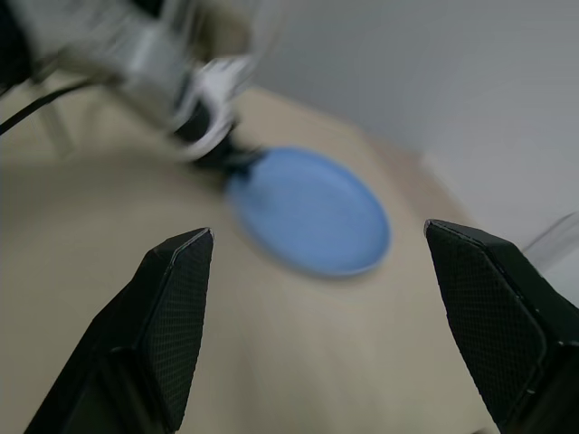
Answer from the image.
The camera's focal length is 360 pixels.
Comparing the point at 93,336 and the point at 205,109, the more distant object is the point at 205,109.
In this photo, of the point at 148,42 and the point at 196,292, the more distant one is the point at 148,42.
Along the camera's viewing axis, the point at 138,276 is 6.9cm out.
